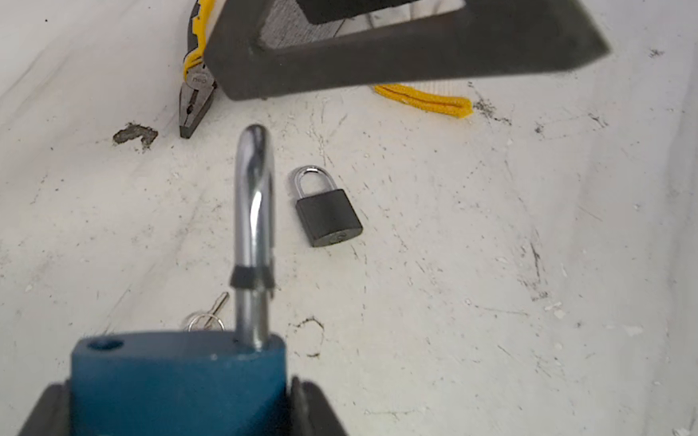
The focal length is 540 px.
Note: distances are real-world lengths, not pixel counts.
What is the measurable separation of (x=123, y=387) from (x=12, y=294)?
252 millimetres

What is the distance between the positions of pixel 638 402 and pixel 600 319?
0.039 meters

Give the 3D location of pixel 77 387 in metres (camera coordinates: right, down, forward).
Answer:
(-0.044, 0.027, 0.086)

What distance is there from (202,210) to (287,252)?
0.193 feet

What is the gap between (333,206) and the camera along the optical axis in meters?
0.347

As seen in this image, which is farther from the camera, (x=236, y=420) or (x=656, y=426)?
(x=656, y=426)

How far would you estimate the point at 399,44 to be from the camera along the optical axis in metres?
0.112

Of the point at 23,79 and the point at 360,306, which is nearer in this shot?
the point at 360,306

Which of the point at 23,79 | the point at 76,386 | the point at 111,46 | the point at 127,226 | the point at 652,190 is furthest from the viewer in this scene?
the point at 652,190

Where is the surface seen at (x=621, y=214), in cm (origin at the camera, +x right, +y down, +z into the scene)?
(15.8, -0.8, 40.2)

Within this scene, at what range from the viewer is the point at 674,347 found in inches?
14.22

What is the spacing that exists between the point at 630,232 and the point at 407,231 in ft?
0.434

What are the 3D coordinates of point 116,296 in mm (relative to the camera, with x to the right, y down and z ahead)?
(-132, 45, 299)

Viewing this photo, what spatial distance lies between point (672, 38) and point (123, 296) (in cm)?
46.5

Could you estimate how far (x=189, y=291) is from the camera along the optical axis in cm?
31.1

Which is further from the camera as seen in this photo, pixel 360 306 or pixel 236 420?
pixel 360 306

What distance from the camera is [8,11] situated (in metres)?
0.390

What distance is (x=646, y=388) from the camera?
1.133ft

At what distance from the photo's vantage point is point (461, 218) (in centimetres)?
37.6

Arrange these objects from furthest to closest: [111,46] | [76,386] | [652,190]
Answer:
[652,190]
[111,46]
[76,386]

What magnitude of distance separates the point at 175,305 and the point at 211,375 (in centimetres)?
22.9

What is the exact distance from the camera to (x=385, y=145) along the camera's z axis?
394mm

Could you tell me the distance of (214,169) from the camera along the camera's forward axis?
13.97 inches
